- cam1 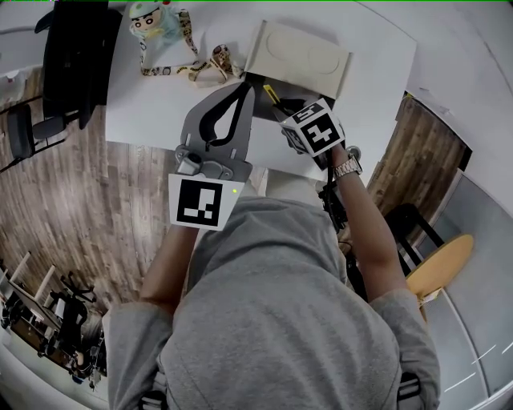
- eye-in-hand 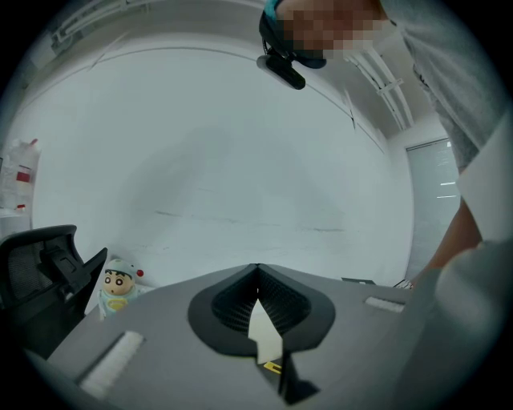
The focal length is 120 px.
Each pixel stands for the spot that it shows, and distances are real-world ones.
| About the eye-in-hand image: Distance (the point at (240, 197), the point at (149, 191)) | 13.8 in. |
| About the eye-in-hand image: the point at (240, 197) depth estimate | 19.0 in. |
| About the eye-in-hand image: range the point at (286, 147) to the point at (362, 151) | 38.4 in. |
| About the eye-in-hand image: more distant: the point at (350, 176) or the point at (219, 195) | The point at (350, 176). |
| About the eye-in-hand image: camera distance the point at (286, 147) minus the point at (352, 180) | -9.0 in. |
